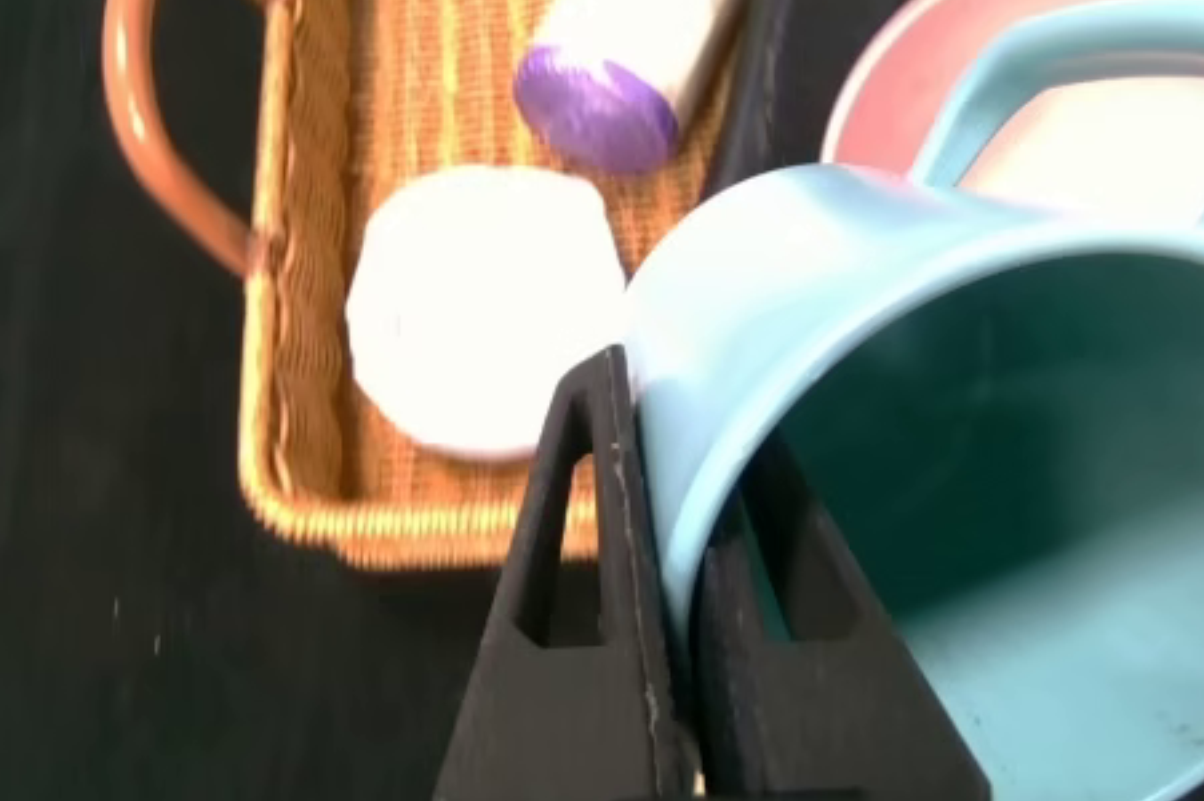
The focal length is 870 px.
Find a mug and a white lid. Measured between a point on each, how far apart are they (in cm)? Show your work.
Mug: at (1021, 489), depth ≈ 14.0 cm
White lid: at (481, 305), depth ≈ 30.6 cm
Gap across the image ≈ 11.7 cm
Depth gap = 30.6 - 14.0 = 16.6 cm
Distance = √(gap across the image² + depth gap²) = √(11.7² + 16.6²) = 20.3 cm
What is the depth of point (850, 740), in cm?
6.8
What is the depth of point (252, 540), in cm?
32.4
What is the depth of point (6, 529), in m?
0.335
